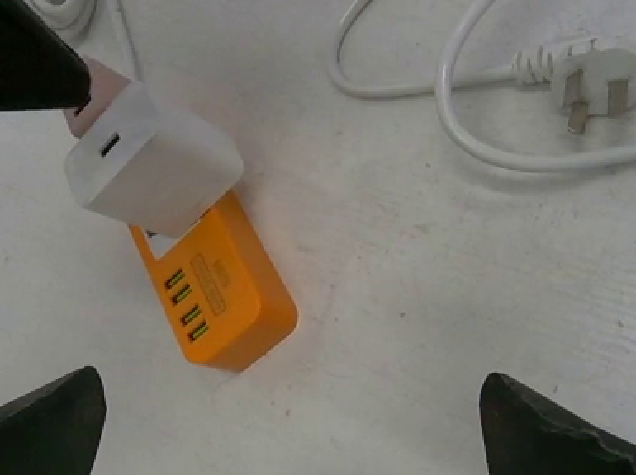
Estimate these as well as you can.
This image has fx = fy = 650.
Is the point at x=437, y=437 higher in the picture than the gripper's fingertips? No.
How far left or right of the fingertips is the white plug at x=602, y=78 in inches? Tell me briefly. 4.3 in to the right.
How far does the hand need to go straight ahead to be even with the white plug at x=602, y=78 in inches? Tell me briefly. Approx. 5.4 in.
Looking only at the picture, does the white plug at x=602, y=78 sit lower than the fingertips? No.
